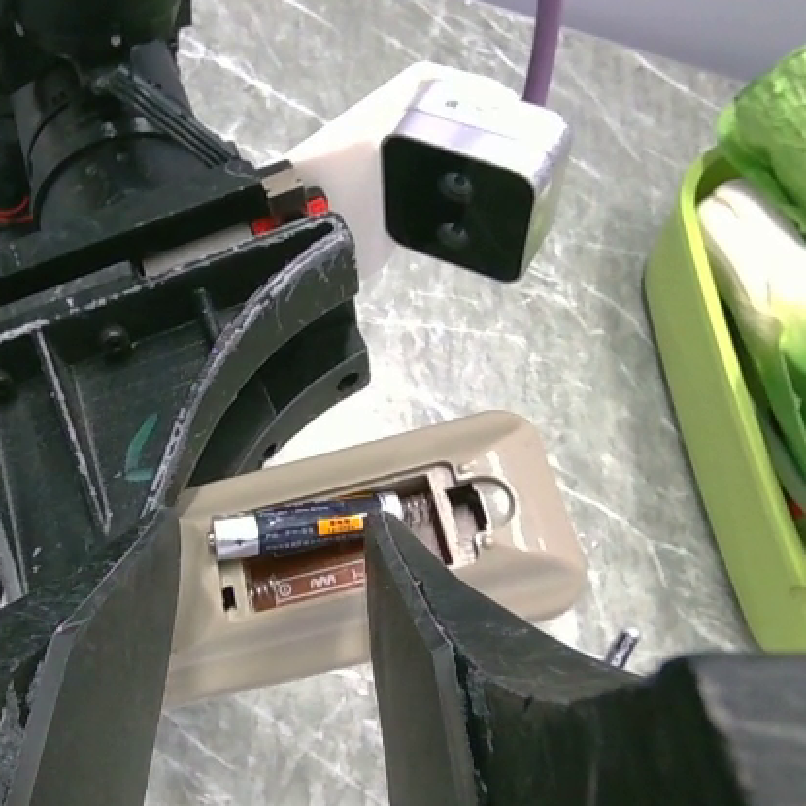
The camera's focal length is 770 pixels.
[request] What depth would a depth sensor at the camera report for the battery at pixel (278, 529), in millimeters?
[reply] The depth is 169 millimeters.
